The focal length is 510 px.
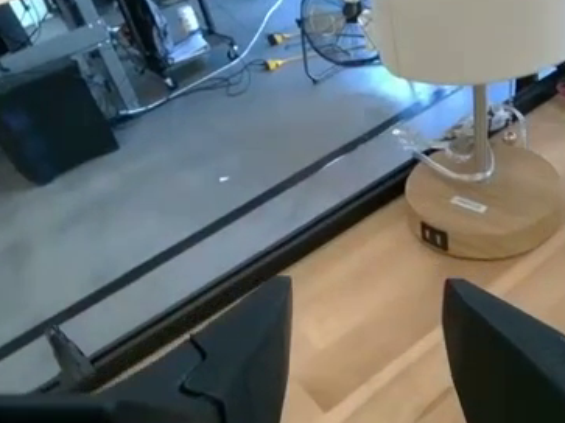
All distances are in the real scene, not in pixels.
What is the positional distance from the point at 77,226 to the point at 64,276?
0.32 m

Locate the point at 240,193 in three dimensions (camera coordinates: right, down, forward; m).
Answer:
(-0.175, -0.076, 2.167)

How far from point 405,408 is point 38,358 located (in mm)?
1661

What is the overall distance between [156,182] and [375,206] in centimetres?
202.2

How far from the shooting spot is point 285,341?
0.311 ft

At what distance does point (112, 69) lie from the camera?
2910mm

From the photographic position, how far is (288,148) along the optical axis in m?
2.35

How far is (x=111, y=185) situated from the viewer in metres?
2.49

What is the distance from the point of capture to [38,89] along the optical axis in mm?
2506

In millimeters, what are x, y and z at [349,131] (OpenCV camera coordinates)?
(317, -376, 2355)

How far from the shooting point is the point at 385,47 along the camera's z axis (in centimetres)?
36.0

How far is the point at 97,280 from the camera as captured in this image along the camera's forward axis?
1.94 m

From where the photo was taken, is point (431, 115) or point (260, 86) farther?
point (260, 86)

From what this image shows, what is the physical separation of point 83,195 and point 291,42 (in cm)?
175.6

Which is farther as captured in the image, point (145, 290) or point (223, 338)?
point (145, 290)

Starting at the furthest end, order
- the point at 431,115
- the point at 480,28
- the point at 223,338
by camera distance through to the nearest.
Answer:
the point at 431,115 → the point at 480,28 → the point at 223,338

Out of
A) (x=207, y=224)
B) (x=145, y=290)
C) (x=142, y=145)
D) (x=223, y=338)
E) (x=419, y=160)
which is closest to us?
(x=223, y=338)

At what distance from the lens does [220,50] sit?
3471 millimetres

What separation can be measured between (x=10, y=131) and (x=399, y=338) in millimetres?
2582

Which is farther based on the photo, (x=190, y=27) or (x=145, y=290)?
(x=190, y=27)

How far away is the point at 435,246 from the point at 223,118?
2.42 m

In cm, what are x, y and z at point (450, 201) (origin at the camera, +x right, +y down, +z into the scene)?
(15.3, -0.9, 44.9)

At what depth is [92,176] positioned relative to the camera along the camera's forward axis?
2607 millimetres
